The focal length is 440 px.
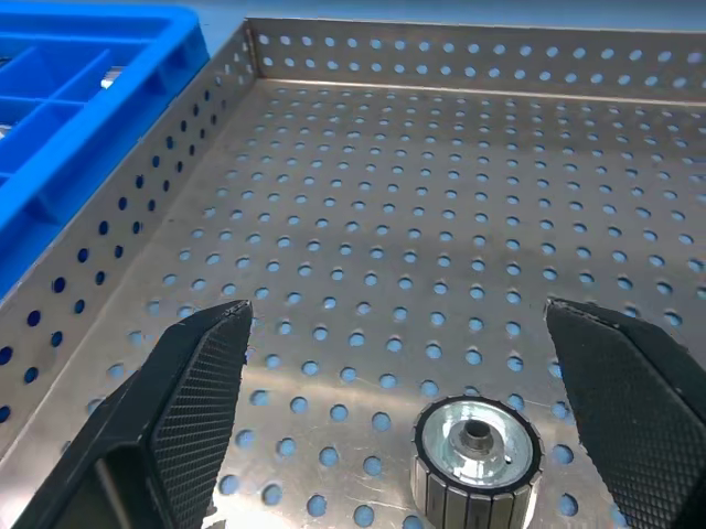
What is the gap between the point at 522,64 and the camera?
1.118 feet

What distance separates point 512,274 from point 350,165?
0.444ft

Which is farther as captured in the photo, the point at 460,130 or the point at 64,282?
the point at 460,130

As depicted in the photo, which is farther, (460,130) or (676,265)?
(460,130)

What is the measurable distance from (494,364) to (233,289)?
14.5 centimetres

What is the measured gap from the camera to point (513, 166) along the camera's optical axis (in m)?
0.299

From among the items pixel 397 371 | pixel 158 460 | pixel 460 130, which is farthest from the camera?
pixel 460 130

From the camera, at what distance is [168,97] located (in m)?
0.299

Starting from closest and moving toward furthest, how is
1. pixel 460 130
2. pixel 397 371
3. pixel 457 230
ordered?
1. pixel 397 371
2. pixel 457 230
3. pixel 460 130

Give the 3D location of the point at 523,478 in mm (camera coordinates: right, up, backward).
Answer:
(57, -70, -140)

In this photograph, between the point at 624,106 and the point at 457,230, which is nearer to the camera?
the point at 457,230

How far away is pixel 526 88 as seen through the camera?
35.4cm

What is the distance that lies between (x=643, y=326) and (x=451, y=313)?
6.02 inches

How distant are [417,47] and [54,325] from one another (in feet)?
1.027

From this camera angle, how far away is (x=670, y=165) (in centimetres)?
29.2

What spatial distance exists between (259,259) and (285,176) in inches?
3.04

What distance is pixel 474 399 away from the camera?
16.1cm

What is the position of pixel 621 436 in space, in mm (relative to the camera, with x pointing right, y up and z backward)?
(47, -30, -74)

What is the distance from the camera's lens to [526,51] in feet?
1.090

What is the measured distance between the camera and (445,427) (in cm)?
15.5

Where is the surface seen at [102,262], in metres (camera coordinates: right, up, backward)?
(-0.135, 0.000, -0.238)

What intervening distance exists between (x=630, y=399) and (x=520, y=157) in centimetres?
26.5

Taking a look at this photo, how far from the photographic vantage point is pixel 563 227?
262 millimetres
